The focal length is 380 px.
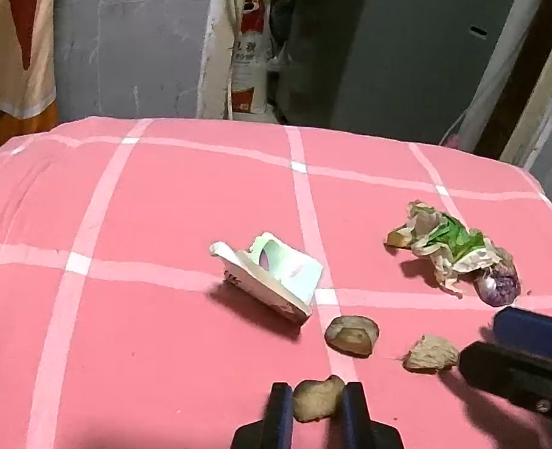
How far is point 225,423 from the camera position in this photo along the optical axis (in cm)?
10.5

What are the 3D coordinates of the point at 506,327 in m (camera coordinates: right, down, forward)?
(0.103, 0.042, 0.140)

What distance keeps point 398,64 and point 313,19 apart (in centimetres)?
34.7

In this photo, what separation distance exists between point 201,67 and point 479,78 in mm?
931

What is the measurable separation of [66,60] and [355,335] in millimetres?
562

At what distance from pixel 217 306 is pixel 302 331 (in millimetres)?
35

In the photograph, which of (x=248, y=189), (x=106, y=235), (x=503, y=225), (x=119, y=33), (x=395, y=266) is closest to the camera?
(x=106, y=235)

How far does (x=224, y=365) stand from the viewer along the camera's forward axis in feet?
0.401

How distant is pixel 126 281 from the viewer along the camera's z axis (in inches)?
5.43

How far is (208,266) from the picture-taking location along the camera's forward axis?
0.511ft

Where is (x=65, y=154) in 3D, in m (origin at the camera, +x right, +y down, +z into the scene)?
(-0.123, -0.046, 0.192)

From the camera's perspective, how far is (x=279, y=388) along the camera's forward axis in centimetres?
11.0

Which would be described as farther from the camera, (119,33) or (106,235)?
(119,33)

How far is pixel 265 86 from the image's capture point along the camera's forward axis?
147.7cm

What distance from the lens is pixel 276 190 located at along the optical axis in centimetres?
21.1

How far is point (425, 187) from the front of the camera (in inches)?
9.88

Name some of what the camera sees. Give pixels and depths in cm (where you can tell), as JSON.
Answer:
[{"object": "pink checked cloth", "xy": [67, 315], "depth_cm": 11.9}, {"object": "grey cabinet", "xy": [396, 23], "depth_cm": 86.4}, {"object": "crushed white-green carton", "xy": [271, 276]}, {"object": "purple scrap", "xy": [499, 288], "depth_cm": 17.2}]

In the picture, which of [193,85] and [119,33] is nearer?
[119,33]
